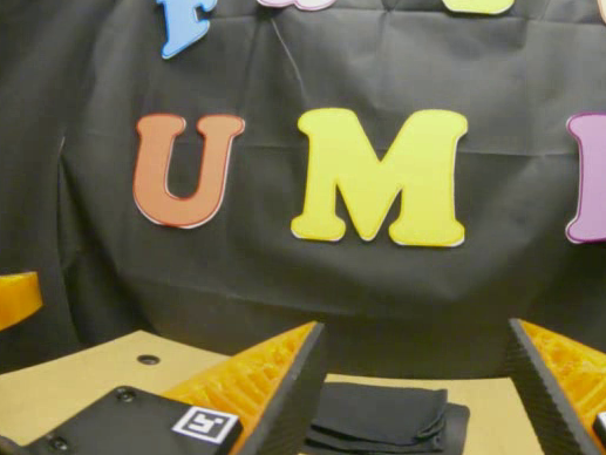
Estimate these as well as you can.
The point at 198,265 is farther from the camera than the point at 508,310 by 22.4 cm.
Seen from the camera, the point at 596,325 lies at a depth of 57.7 cm.
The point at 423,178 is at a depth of 67.6 cm.
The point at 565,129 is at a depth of 57.5 cm.
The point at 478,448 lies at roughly 47.1 cm from the camera.
